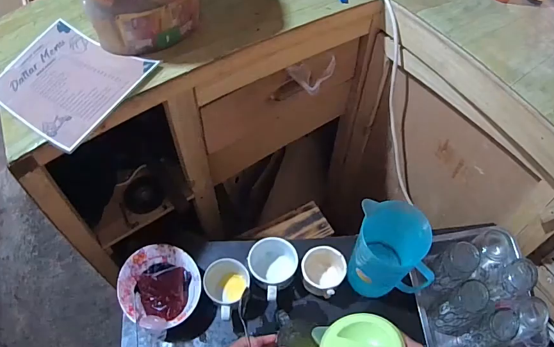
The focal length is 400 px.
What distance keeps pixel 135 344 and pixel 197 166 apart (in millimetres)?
378

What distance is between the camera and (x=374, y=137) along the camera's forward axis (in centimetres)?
108.3

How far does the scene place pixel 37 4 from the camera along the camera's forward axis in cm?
78.7

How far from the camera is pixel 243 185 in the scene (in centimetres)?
109.1

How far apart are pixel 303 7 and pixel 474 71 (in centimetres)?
35.5

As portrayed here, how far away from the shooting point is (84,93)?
58.1cm

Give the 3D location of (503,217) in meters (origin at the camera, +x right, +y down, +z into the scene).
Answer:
(0.517, 0.106, 0.799)

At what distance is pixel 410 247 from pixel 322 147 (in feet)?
2.259

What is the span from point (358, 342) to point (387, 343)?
3.8cm

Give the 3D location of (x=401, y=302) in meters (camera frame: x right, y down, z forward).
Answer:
(0.232, 0.247, 0.697)

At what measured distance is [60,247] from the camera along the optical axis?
1626 mm

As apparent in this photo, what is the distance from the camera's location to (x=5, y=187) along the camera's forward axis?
5.937 ft

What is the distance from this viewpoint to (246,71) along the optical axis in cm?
69.8

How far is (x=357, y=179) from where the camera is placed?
1268mm

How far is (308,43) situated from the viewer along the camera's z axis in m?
0.734

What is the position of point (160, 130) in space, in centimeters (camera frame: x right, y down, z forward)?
(-27.2, -9.8, 88.7)
